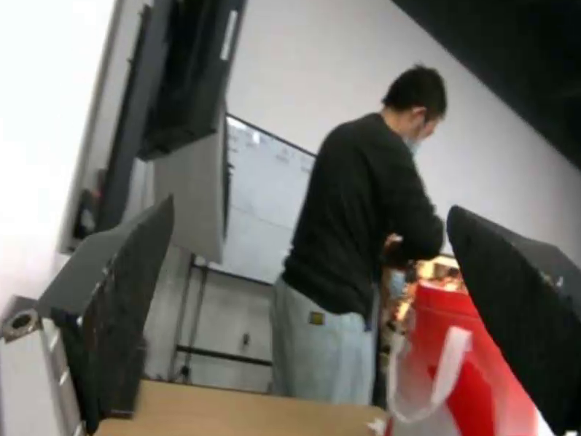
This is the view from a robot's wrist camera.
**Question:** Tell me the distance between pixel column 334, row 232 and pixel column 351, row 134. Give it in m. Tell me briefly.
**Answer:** distance from pixel column 334, row 232 to pixel column 351, row 134 is roughly 0.29 metres

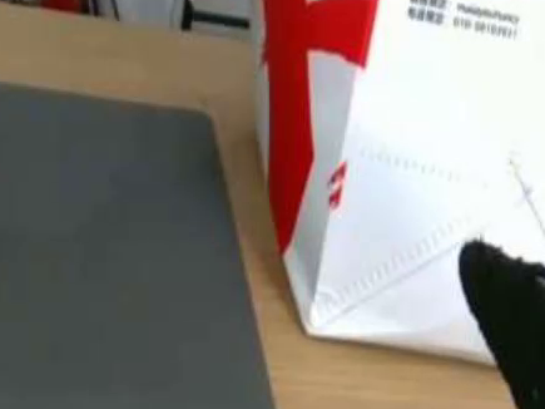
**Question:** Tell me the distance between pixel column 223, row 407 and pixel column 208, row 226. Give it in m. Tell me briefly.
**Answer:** distance from pixel column 223, row 407 to pixel column 208, row 226 is roughly 0.15 metres

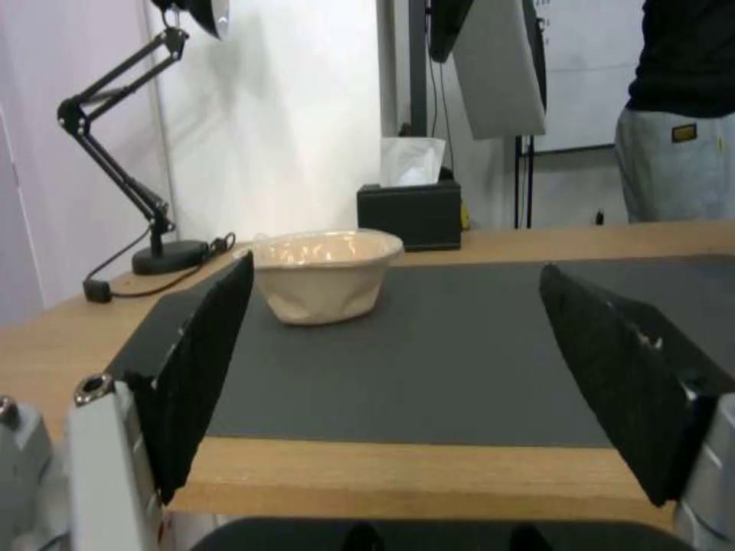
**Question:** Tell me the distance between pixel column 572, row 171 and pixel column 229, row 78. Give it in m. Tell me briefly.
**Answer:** distance from pixel column 572, row 171 to pixel column 229, row 78 is roughly 2.61 metres

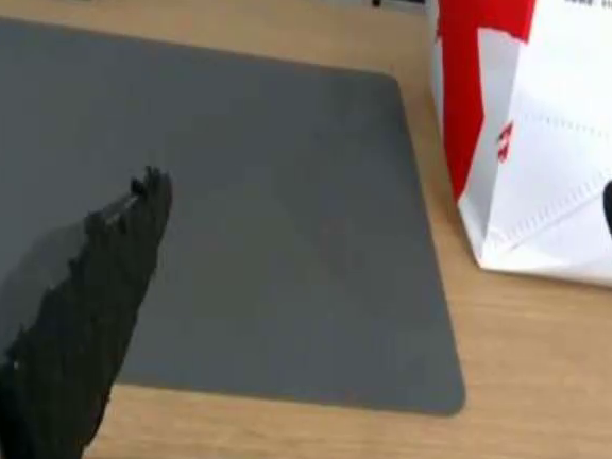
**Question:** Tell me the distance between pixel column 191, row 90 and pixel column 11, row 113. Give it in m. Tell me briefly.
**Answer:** distance from pixel column 191, row 90 to pixel column 11, row 113 is roughly 0.16 metres

